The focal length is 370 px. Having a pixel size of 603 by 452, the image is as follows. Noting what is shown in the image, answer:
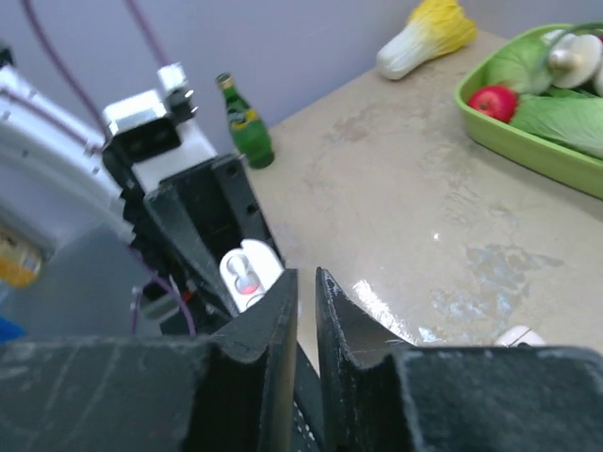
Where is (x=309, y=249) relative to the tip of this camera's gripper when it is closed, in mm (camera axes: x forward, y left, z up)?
(435, -2, -9)

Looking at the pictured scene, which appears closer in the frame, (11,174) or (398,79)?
(11,174)

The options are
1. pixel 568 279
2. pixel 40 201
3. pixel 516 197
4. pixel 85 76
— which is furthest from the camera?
pixel 40 201

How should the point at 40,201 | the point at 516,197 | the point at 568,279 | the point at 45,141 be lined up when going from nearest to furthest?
the point at 45,141 → the point at 568,279 → the point at 516,197 → the point at 40,201

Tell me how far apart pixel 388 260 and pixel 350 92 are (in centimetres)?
43.6

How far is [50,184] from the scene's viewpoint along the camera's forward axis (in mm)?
421

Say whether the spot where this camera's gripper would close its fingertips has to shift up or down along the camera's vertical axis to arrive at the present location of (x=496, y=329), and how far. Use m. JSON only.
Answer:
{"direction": "down", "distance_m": 0.099}

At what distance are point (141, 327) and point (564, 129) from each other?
25.97 inches

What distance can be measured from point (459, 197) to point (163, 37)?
56.3 centimetres

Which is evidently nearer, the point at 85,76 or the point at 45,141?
the point at 45,141

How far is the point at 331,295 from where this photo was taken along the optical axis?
11.1 cm

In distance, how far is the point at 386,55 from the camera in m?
0.749

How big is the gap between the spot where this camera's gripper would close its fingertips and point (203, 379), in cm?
10.8

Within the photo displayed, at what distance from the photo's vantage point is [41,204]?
2.289 ft

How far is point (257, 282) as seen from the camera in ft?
0.786

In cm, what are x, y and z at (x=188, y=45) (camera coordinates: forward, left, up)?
(66.0, 21.6, 33.5)

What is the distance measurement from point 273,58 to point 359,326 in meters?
0.767

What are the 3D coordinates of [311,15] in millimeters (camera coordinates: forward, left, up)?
(734, -5, 432)

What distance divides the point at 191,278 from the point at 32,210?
60.3cm

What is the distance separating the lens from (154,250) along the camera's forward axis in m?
0.476

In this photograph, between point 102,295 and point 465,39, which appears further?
point 465,39

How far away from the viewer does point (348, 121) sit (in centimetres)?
74.9

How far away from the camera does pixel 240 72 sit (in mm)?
736

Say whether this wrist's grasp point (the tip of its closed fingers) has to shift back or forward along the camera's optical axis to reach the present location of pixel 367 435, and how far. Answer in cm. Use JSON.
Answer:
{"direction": "back", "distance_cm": 9.0}

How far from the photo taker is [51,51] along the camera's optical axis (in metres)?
0.557

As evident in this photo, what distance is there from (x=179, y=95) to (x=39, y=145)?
0.216 m

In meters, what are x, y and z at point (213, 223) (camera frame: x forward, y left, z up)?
(0.288, 0.074, 0.006)
